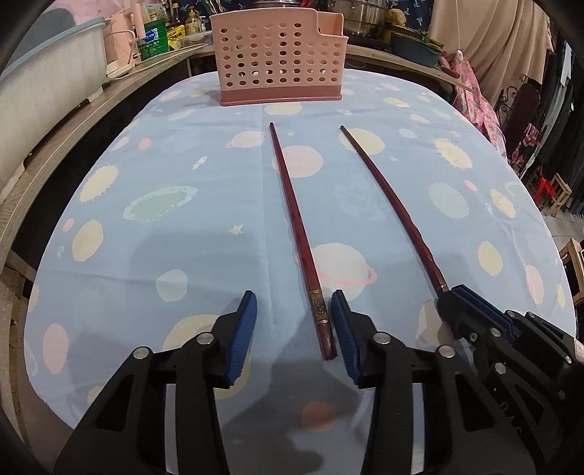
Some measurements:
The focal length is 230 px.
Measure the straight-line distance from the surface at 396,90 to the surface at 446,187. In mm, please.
313 mm
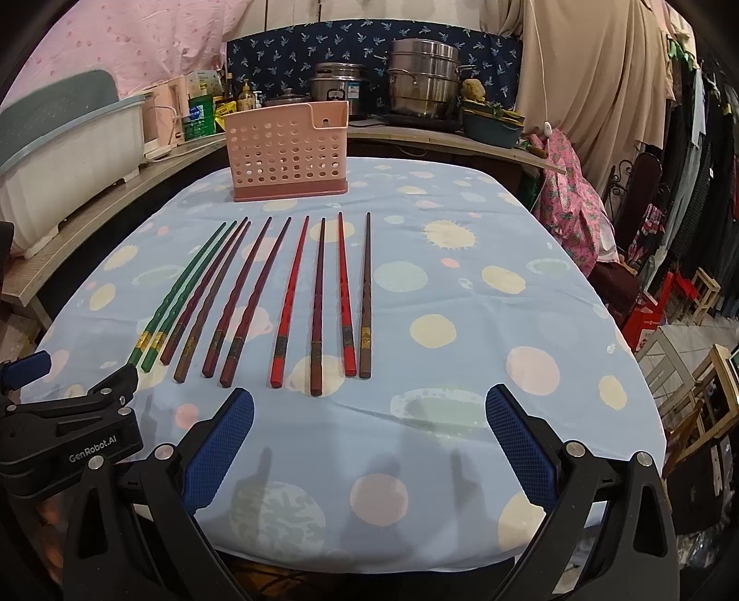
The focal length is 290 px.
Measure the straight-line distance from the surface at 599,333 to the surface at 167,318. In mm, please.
401 mm
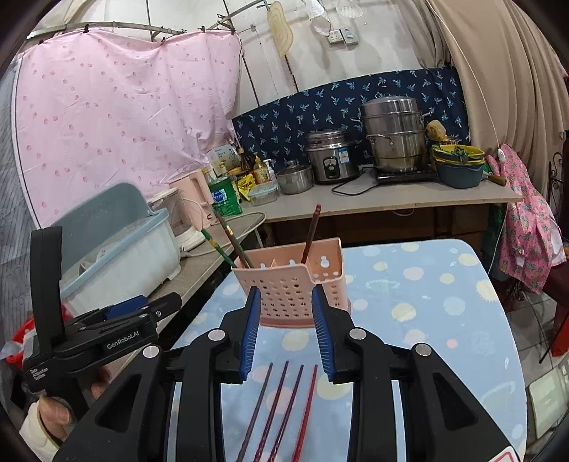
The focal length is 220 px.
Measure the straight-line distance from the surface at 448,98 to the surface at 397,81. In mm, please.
297 mm
